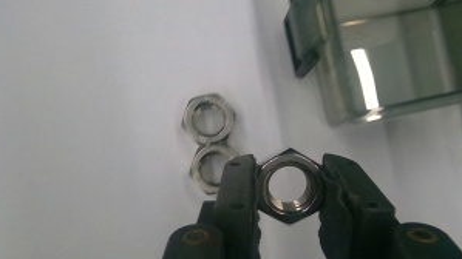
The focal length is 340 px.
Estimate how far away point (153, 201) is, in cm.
15.1
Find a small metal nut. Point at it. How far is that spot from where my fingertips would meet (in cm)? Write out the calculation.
Where the fingertips would meet: pixel (285, 179), depth ≈ 11.2 cm
Small metal nut: pixel (210, 100), depth ≈ 14.8 cm
Ahead = object depth - fingertip depth = 14.8 - 11.2 = 3.6 cm
Right of the fingertips ≈ -3.0 cm
Down from the fingertips ≈ -3.3 cm
Distance = √(ahead² + right² + down²) = √(3.6² + (-3.0)² + (-3.3)²) = 5.7 cm
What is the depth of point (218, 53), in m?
0.155
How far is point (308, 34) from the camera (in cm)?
12.4
